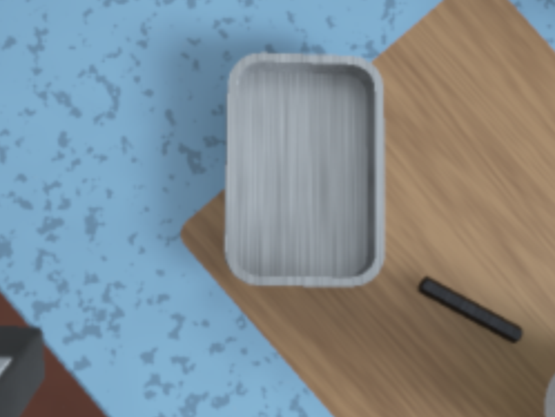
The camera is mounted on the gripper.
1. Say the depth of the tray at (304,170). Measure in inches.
14.8 in or so.
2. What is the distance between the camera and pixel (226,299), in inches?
The depth is 14.5 in.
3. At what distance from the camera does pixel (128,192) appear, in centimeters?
I'd estimate 36.9 cm.
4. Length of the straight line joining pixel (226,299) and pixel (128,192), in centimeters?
I'd say 7.3 cm.
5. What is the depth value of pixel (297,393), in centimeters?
It's about 36.9 cm away.
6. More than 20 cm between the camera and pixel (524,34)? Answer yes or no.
yes
